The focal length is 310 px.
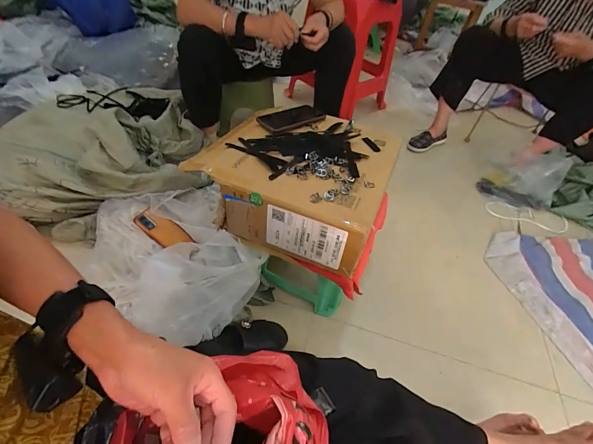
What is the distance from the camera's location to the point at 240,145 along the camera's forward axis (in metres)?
0.667

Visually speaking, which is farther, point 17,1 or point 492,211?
point 17,1

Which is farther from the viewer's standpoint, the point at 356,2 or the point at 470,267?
the point at 356,2

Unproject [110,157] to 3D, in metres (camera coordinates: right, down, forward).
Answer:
(-0.486, -0.168, 0.817)

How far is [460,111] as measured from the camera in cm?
168.5

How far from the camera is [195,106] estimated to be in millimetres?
1322

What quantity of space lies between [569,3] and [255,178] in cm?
132.2

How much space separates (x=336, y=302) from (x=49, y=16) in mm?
1852

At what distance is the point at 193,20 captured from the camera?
89.8cm

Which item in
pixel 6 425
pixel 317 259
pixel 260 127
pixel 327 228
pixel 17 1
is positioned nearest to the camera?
pixel 6 425

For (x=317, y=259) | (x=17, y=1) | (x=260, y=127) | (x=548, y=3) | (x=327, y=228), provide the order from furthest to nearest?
(x=17, y=1) → (x=548, y=3) → (x=260, y=127) → (x=317, y=259) → (x=327, y=228)

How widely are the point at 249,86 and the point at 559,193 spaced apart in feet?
4.109

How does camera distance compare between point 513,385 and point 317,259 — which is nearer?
point 317,259

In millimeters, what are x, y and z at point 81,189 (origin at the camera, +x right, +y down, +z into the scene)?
(-548, -83, 797)

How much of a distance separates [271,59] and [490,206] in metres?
0.969

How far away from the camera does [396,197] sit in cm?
100.5

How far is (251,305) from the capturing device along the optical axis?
802 millimetres

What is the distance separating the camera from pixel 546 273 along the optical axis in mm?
969

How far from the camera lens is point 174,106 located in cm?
102.3

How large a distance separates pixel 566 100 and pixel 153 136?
53.86 inches

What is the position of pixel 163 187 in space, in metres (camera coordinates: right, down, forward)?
(-0.353, -0.092, 0.829)

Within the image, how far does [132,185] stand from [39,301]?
603 millimetres

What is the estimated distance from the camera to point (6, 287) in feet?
0.909
